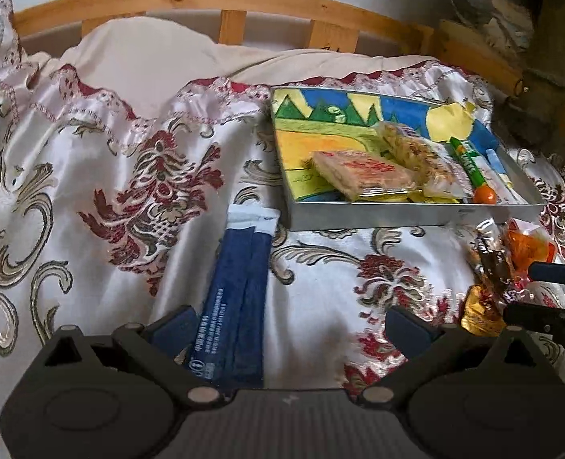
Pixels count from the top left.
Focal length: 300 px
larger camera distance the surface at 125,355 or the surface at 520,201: the surface at 520,201
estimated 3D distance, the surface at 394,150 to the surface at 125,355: 34 centimetres
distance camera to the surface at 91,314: 14 centimetres
